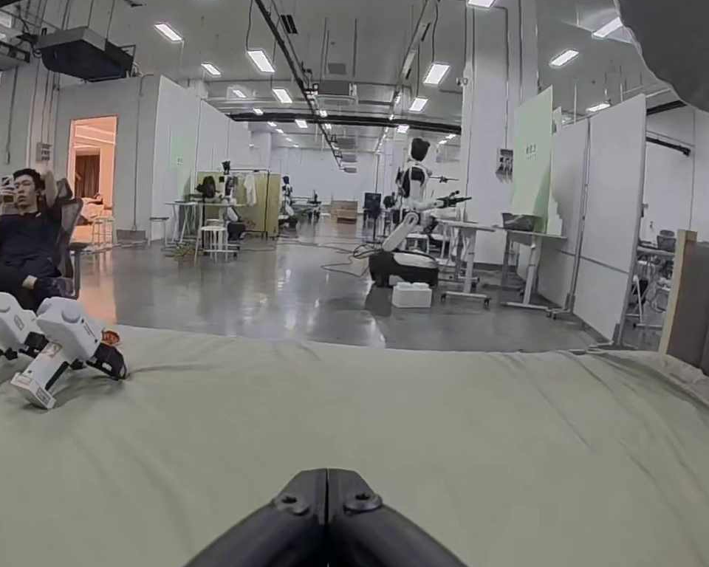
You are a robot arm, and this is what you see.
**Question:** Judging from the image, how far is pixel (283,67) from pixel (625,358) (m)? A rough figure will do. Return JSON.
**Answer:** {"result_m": 7.8}

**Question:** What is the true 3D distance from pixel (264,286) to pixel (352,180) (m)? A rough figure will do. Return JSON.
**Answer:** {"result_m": 3.6}

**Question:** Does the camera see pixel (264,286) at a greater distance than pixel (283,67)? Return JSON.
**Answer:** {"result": false}

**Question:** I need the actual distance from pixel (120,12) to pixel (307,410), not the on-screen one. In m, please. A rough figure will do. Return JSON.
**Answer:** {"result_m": 7.7}

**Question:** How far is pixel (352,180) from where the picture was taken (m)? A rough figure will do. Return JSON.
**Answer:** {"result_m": 7.1}

